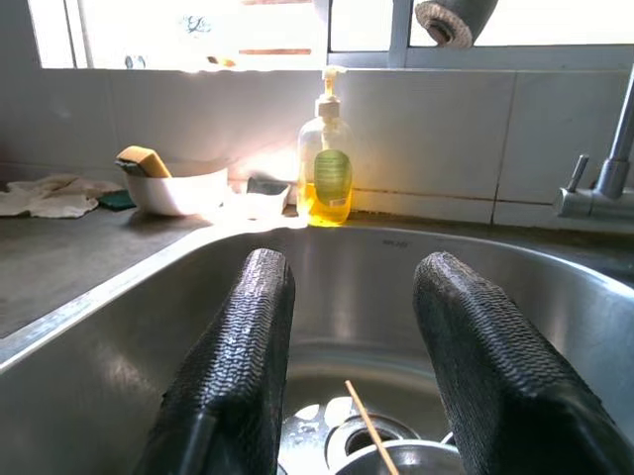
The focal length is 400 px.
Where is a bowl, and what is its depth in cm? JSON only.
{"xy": [179, 195], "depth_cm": 50.5}
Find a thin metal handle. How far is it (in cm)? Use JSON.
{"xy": [584, 158], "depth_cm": 36.7}
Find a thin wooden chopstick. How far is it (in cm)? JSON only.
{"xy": [374, 435], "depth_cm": 34.3}
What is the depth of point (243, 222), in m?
0.512
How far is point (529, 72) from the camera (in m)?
0.464
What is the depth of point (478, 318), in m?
0.072
